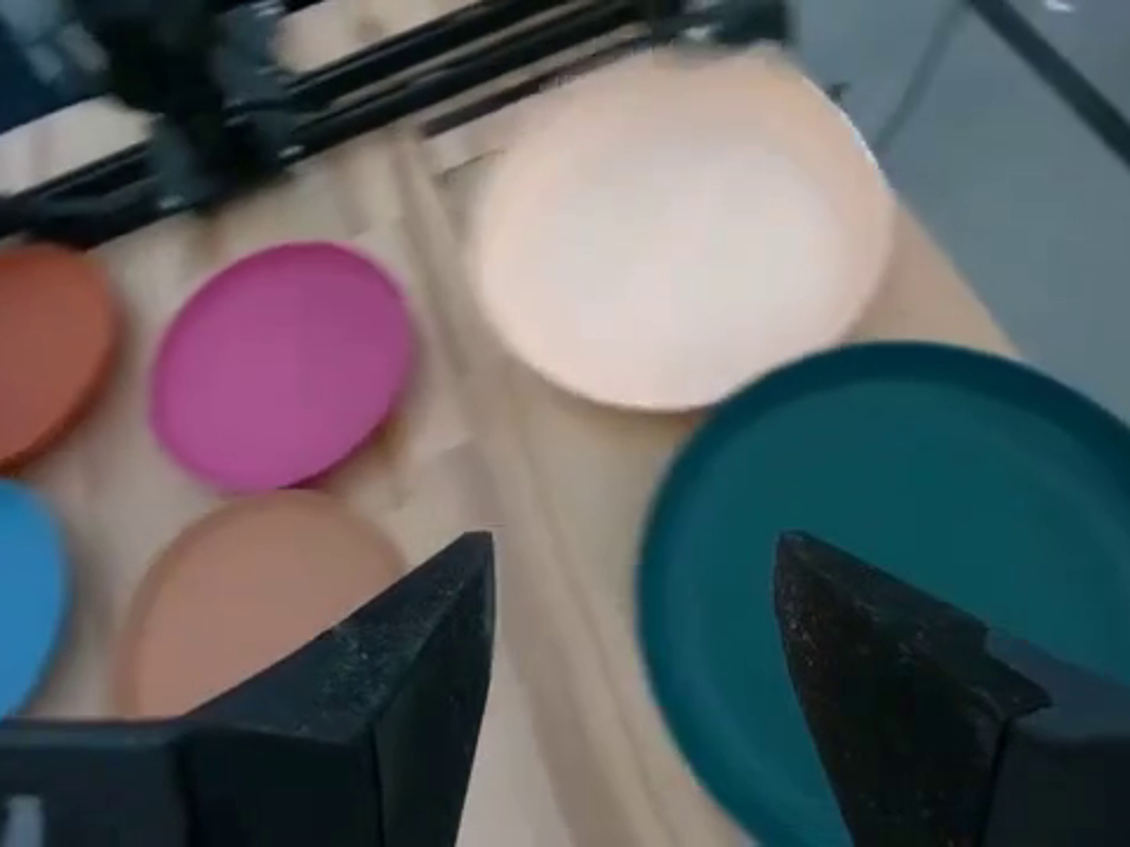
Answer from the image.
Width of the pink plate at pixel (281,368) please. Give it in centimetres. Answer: The breadth of the pink plate at pixel (281,368) is about 19.7 centimetres.
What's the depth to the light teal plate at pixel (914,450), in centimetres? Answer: From where the picture was taken, the light teal plate at pixel (914,450) is about 29.9 centimetres away.
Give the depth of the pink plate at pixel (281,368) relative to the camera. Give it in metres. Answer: The pink plate at pixel (281,368) has a depth from the camera of 0.558 metres.
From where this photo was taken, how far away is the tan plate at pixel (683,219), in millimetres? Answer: In this image, the depth of the tan plate at pixel (683,219) is roughly 383 millimetres.
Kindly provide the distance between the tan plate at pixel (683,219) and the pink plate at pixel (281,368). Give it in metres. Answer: Going straight from the tan plate at pixel (683,219) to the pink plate at pixel (281,368) covers 0.328 metres.
